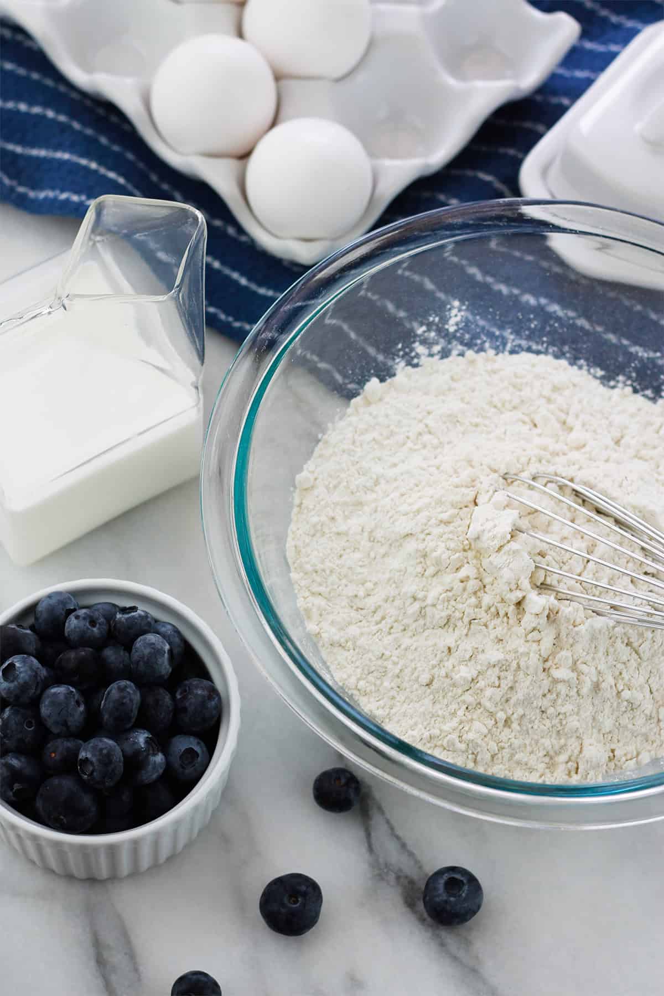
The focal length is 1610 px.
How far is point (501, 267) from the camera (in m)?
0.526
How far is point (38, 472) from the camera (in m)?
0.485
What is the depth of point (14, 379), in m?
0.486
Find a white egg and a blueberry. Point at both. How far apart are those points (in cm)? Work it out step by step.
White egg: pixel (309, 179), depth ≈ 52.8 cm
Blueberry: pixel (291, 904), depth ≈ 45.7 cm
Gap in the image plane ≈ 22.0 cm
Depth gap = 52.8 − 45.7 = 7.1 cm
Total distance = √(gap in the image plane² + depth gap²) = √(22.0² + 7.1²) = 23.1 cm
